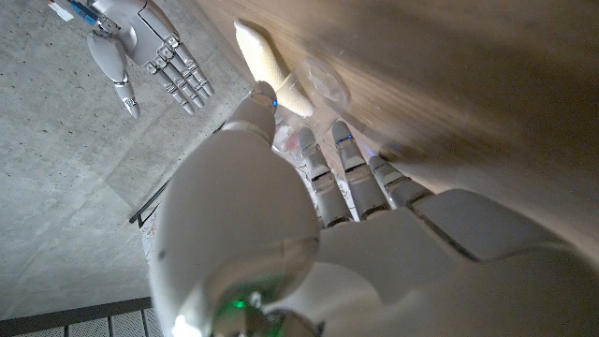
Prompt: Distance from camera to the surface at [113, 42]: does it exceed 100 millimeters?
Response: Yes.

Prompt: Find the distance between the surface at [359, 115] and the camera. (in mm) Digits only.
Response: 153

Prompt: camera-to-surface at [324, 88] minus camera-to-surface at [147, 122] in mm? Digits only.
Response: -700

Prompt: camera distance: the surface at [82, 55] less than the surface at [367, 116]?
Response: No.

